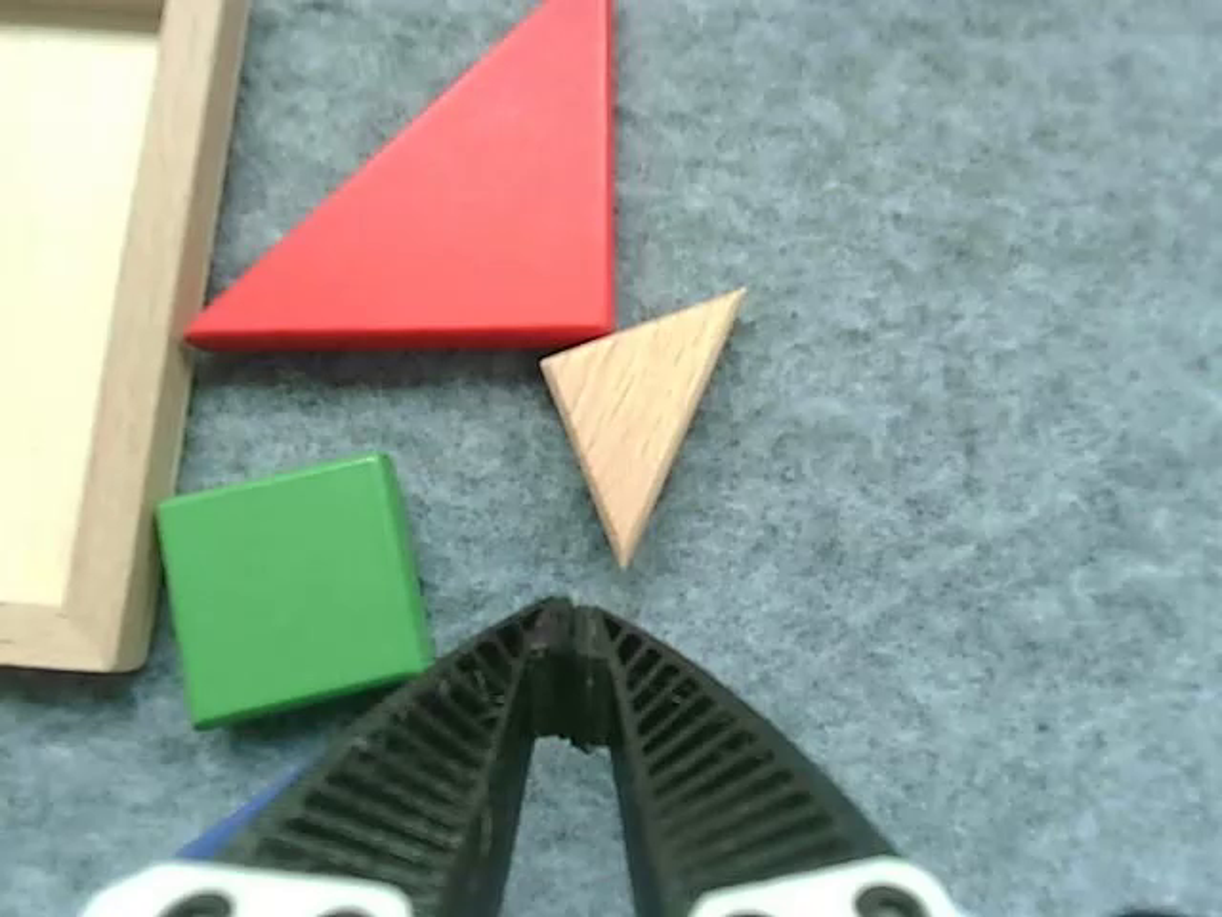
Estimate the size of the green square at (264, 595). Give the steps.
Real span ≈ 3.5 cm
Opposite edges: (175, 615), (414, 564)
Span in pixels = √((414 - 175)² + (615 - 564)²) = 244 px
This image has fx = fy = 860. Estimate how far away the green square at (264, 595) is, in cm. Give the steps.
Depth = focal length · real span / span in pixels = 860 · 3.5 / 244 = 12.3 cm
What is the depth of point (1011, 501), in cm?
14.0
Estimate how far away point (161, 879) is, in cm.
7.0
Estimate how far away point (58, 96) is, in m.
0.148
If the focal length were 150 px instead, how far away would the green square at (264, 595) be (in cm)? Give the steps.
Depth = focal length · real span / span in pixels = 150 · 3.5 / 244 = 2.2 cm
